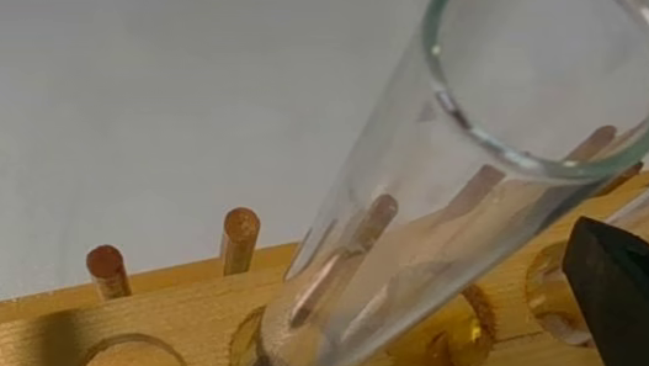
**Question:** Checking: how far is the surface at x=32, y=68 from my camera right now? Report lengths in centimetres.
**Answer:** About 26.4 cm.

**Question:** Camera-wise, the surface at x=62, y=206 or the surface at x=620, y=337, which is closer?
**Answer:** The surface at x=620, y=337.

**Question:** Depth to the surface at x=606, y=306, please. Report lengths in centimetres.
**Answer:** About 11.6 cm.

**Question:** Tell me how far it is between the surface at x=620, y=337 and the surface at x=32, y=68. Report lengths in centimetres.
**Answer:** About 21.5 cm.

